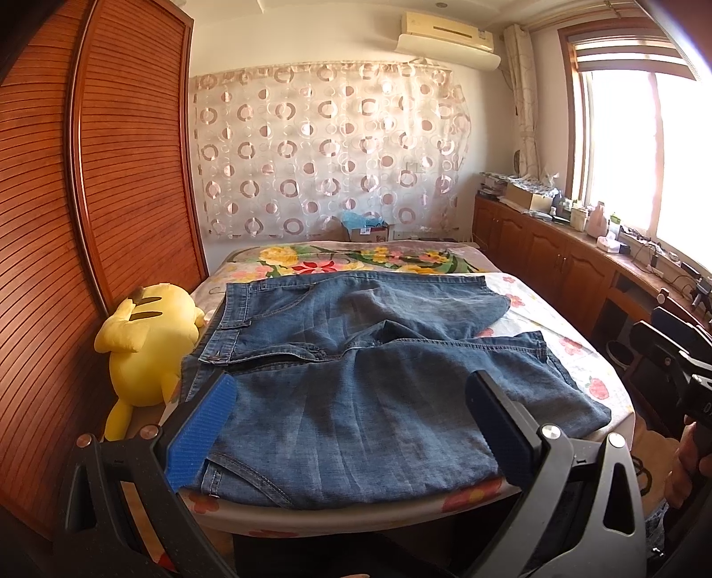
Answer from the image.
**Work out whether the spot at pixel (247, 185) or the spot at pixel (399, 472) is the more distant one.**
That's the spot at pixel (247, 185).

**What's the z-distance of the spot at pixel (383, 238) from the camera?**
It's roughly 1.98 m from the lens.

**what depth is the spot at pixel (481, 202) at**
Around 1.98 m.

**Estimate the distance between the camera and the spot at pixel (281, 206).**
I'd estimate 1.99 m.

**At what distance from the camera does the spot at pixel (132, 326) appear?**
About 0.45 m.

